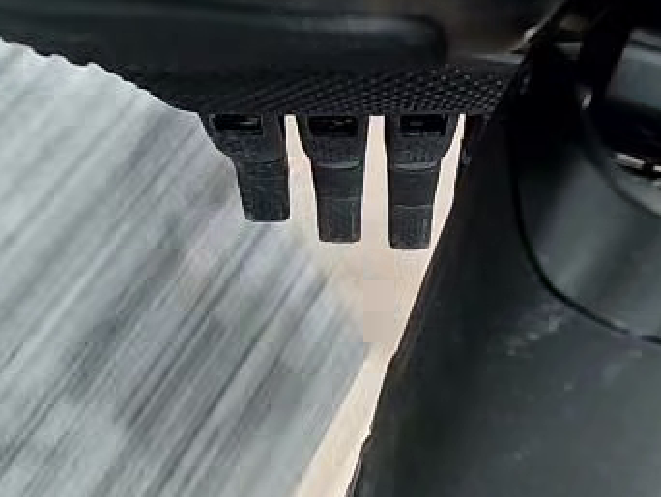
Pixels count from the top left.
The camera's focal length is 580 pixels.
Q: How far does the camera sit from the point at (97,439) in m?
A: The range from the camera to the point at (97,439) is 0.651 meters.
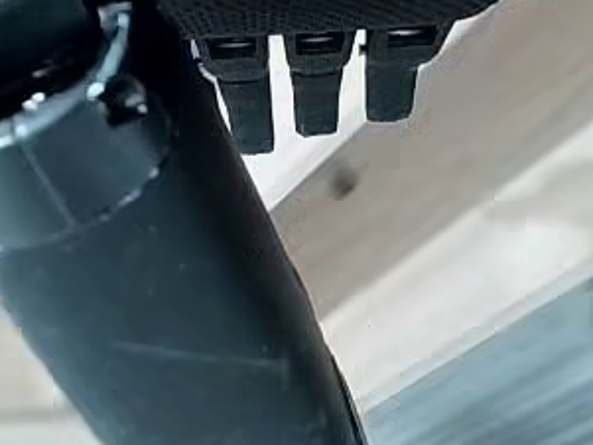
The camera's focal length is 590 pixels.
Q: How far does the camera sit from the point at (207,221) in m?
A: The range from the camera to the point at (207,221) is 0.065 meters.
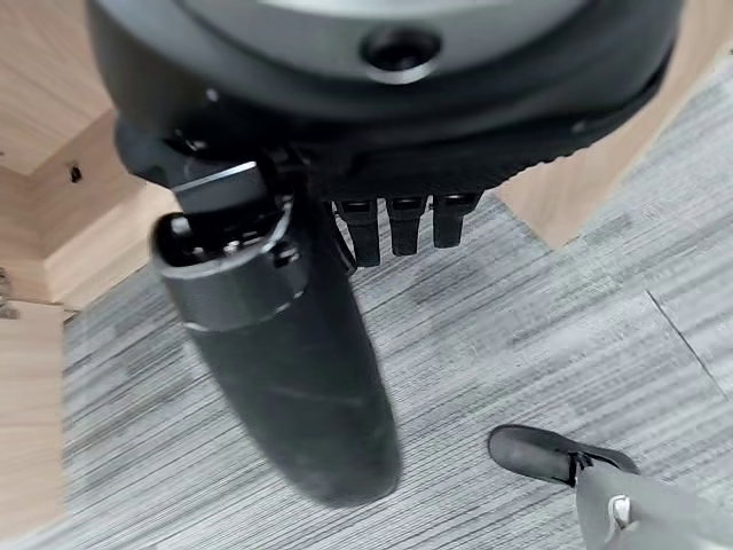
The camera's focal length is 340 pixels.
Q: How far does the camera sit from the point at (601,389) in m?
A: The range from the camera to the point at (601,389) is 0.525 meters.
